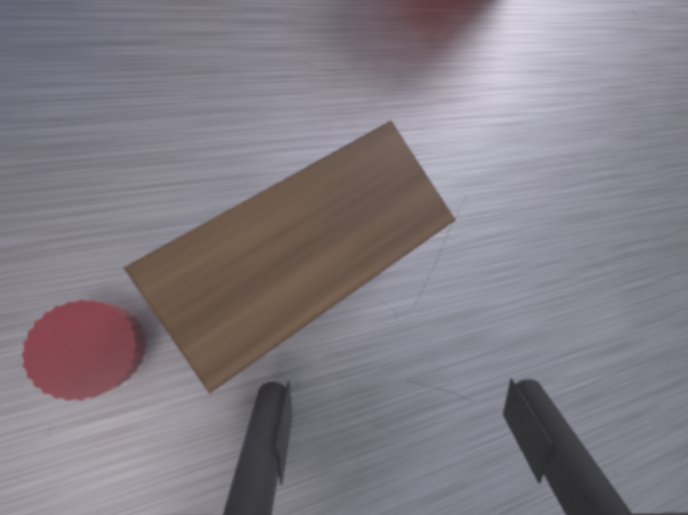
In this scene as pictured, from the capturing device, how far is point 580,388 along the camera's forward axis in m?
0.189

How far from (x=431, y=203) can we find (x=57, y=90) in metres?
0.148

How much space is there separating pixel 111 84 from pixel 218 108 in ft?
0.134

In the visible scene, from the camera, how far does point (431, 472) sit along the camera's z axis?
0.159 metres

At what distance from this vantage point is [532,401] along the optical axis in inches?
4.63

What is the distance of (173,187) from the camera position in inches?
5.97

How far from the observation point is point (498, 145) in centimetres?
20.2

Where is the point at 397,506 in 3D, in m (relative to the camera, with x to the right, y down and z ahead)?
(0.022, 0.103, 0.153)

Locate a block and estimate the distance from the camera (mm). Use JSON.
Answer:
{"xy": [289, 253], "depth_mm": 107}

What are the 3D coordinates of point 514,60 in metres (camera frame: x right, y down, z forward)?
(0.095, -0.109, 0.216)

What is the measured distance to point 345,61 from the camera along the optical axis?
0.185 metres

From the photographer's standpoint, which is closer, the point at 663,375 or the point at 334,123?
the point at 334,123

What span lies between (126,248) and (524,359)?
0.183 metres

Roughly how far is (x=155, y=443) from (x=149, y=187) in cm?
9.7

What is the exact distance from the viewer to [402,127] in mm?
187

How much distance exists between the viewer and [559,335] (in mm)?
191

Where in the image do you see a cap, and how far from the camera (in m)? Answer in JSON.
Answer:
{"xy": [82, 350], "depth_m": 0.118}
